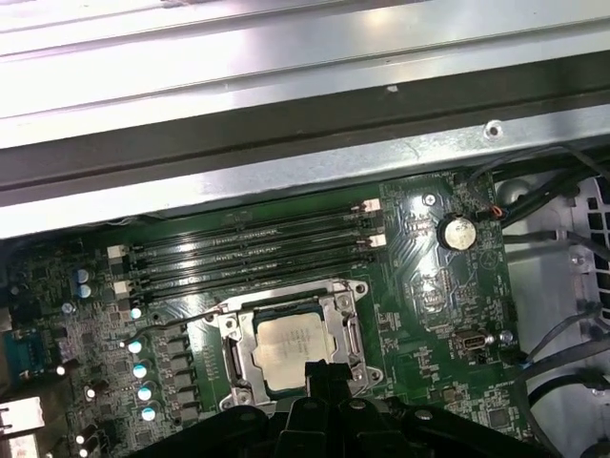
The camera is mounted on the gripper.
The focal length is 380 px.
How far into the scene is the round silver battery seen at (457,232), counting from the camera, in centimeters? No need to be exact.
Its depth is about 23 centimeters.
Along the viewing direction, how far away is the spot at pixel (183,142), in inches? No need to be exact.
Around 3 inches.
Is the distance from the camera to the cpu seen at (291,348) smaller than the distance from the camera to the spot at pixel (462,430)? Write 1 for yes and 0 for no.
0
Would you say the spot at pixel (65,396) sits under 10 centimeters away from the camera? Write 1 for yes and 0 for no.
0
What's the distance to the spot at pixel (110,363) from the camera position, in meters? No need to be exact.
The depth is 0.23 meters.
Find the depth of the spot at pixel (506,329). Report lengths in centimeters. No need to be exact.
Roughly 24 centimeters.
